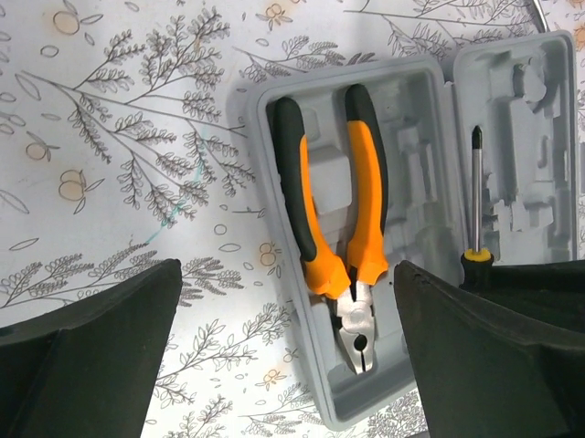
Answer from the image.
Compute the depth of the surface at 49,277 in camera coordinates.
Answer:
15.6 cm.
Tell me the distance from the camera to the surface at 198,379.
Answer:
19.2 cm.
Is the surface at 445,318 out past 20 cm from the camera?
Answer:
No.
When you look at this photo, can you tell me which of the two, the surface at 258,111 or the surface at 515,127, is positioned farther away from the camera that took it?
Answer:
The surface at 515,127.
